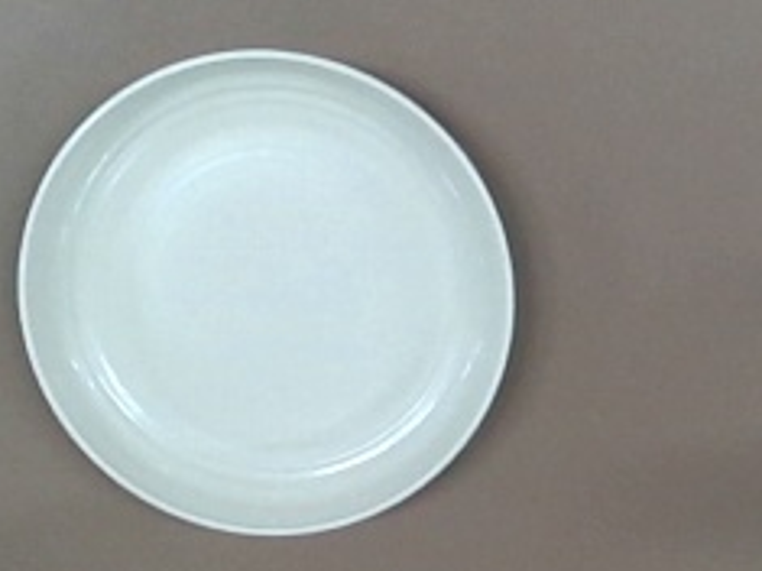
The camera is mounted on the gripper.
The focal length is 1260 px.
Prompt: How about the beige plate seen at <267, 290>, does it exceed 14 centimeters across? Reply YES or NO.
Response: YES

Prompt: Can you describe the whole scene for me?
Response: A round, pale plate with a raised rim sits on a plain grey-brown surface, seen from above. It is toward the left, and the surface to its right is empty. Light glints off the glossy inside of the plate.

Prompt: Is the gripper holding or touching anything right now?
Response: No gripper is visible in the photo, and nothing can be seen being held or touched.

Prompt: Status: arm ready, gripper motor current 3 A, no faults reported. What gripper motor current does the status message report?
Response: The reported gripper motor current is 3 A.

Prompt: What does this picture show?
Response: It shows a single empty, pale round plate on a plain grey-brown surface.

